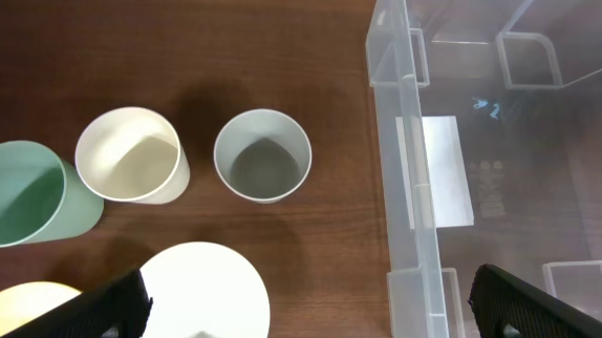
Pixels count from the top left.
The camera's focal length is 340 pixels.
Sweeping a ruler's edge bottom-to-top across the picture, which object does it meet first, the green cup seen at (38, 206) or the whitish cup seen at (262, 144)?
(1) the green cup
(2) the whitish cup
(1)
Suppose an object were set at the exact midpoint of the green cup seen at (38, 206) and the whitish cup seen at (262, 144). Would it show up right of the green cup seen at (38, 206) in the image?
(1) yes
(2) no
(1)
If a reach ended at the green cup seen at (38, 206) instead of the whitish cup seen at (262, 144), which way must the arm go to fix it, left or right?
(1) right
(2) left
(1)
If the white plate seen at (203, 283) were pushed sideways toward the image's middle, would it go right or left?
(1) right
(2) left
(1)
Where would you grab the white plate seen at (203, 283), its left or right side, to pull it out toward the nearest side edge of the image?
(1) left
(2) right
(1)
